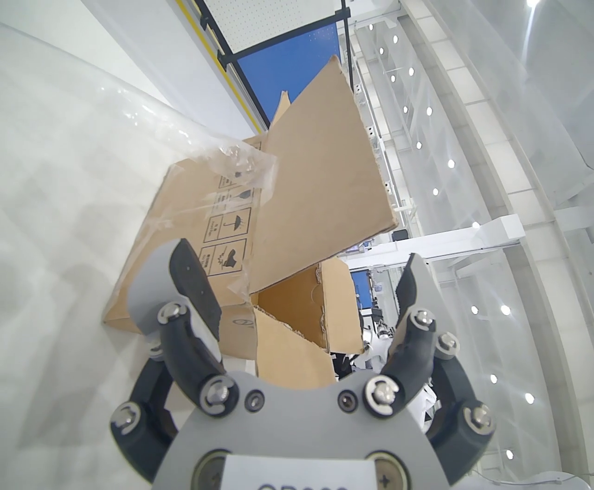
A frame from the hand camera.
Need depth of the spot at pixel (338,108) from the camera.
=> About 19.0 centimeters from the camera.
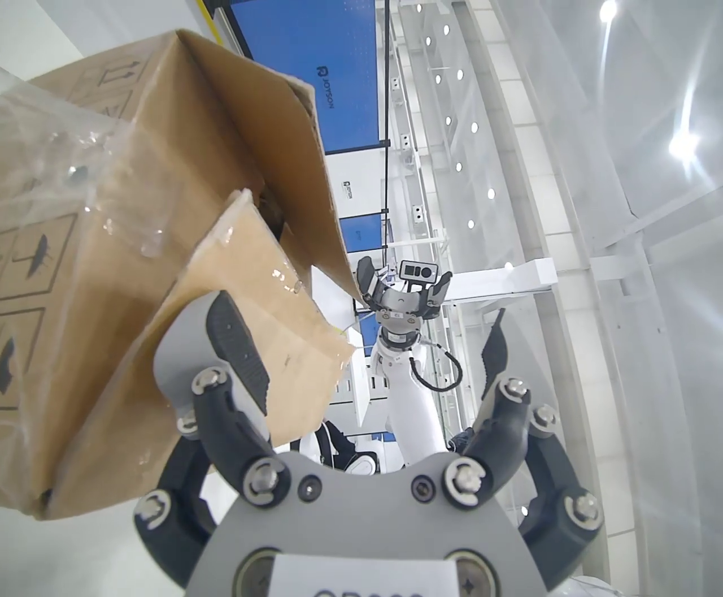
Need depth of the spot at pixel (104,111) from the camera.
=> About 12.1 centimeters from the camera.
